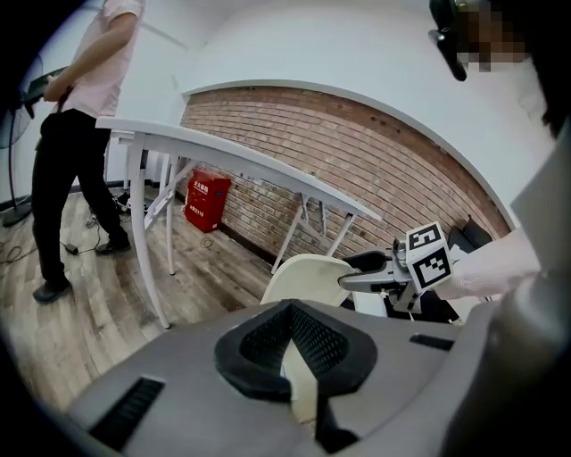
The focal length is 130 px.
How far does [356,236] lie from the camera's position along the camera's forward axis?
0.88 metres

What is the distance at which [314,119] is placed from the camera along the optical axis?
31.76 inches

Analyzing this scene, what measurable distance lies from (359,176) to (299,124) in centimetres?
58.3

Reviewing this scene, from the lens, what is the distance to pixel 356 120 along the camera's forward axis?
0.71 m

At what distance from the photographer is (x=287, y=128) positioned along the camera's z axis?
88.9 cm

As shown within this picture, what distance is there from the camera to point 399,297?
0.18 m

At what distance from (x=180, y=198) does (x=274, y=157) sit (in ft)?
4.72

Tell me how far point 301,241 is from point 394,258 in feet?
2.79

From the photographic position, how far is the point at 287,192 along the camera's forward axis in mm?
995

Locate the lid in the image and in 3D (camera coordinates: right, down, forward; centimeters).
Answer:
[307,273], at (3.9, 8.4, 24.7)

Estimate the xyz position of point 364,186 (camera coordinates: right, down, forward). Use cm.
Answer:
(51.5, -28.3, 79.9)

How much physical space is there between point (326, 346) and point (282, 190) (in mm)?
1016

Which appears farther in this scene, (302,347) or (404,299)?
(404,299)

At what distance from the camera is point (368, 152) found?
737 millimetres

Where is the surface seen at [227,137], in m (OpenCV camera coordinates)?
(-0.578, -0.889, 1.090)

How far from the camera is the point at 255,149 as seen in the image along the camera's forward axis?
101.5 cm

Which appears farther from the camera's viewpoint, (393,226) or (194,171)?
(194,171)
